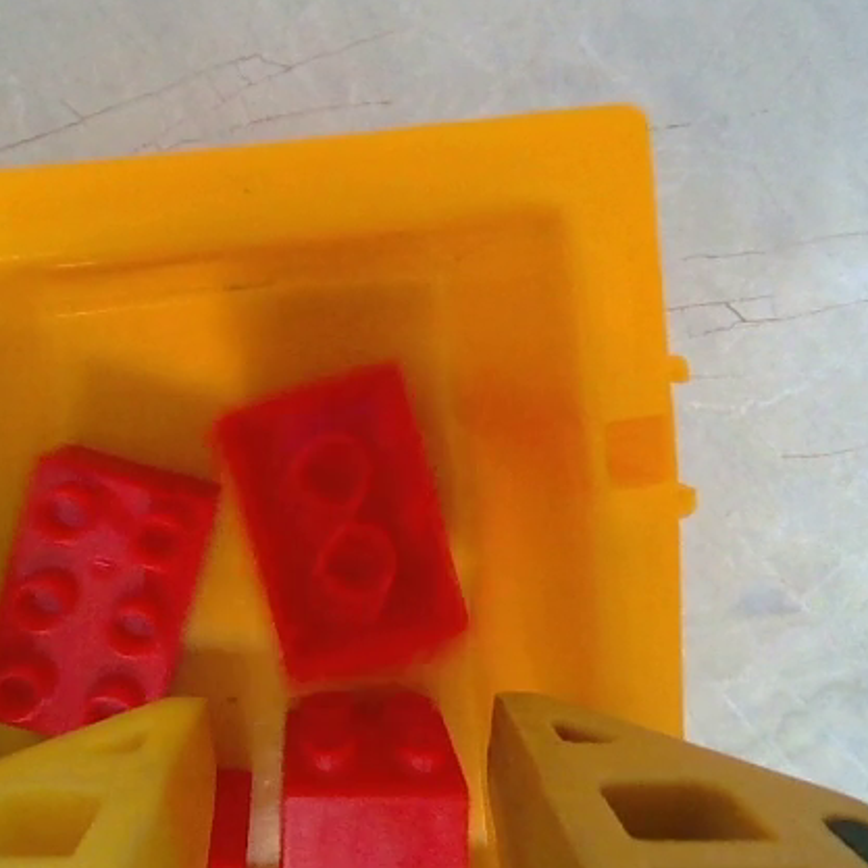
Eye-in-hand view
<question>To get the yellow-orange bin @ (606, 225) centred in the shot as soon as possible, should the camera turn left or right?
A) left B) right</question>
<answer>B) right</answer>
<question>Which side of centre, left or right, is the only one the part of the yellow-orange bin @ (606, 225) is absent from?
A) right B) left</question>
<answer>B) left</answer>
